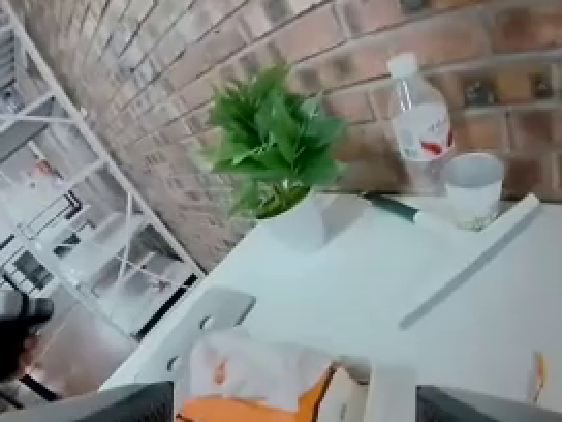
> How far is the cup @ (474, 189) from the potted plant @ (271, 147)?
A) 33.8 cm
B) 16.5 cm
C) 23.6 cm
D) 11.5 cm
C)
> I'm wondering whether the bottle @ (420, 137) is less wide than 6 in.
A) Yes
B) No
A)
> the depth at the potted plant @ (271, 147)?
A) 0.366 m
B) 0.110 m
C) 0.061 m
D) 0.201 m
A)
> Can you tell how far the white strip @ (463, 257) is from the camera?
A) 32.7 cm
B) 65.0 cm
A)
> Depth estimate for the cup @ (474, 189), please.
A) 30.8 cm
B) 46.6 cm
A)
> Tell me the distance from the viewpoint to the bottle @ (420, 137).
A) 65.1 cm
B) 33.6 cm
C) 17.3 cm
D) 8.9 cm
B)
